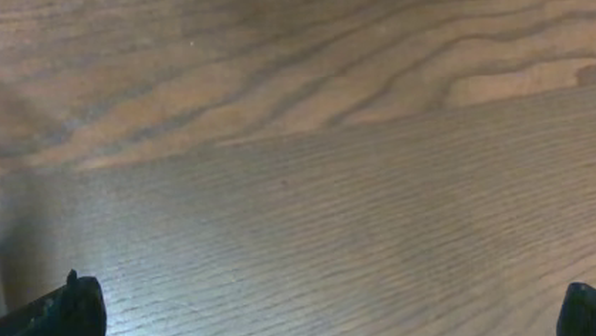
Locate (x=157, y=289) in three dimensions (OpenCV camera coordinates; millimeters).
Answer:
(-78, 68, 267)

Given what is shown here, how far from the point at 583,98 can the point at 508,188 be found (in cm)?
8.6

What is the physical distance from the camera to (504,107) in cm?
29.6

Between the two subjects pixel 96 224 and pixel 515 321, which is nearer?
pixel 96 224

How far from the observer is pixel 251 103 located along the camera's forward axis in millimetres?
272

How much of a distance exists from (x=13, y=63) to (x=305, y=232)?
0.605 feet

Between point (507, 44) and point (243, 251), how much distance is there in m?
0.216

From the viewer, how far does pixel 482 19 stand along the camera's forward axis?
0.292 metres

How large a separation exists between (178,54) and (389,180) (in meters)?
0.145

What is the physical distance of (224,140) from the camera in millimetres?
271

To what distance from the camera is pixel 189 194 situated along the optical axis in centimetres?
26.9

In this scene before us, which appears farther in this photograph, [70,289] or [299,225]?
[299,225]

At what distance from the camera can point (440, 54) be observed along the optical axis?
0.289 m

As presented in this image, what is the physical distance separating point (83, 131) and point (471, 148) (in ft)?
0.763

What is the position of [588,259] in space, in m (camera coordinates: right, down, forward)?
(0.201, 0.064, 0.307)

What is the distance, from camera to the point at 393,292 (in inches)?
11.31

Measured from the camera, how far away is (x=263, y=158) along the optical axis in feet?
0.899

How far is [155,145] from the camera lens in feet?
0.871

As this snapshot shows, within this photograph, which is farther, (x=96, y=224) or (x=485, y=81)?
(x=485, y=81)

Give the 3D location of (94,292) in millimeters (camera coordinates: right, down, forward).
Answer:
(-41, 25, 97)

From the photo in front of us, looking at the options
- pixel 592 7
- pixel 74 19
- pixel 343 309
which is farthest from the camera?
pixel 592 7

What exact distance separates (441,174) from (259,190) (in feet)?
0.379

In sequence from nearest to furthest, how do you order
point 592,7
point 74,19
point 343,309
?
point 74,19 < point 343,309 < point 592,7
